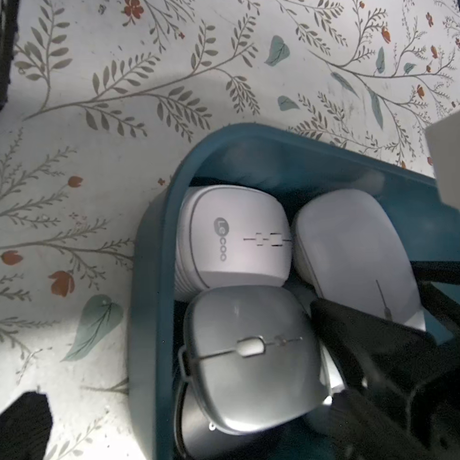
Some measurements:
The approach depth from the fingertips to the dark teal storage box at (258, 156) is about 9 centimetres.
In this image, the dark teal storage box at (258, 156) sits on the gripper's right.
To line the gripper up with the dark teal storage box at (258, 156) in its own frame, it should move 4 centimetres to the right and 5 centimetres up.
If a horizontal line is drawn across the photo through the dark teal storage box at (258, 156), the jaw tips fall below it.
